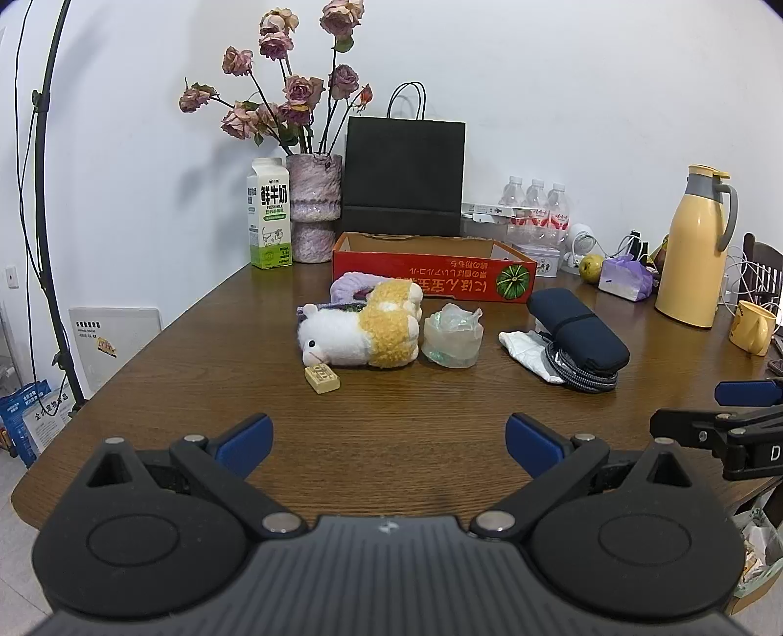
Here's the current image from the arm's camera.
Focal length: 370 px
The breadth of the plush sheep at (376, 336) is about five centimetres.
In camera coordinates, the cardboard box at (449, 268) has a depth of fifty-five centimetres.
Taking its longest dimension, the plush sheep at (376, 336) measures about twelve centimetres.
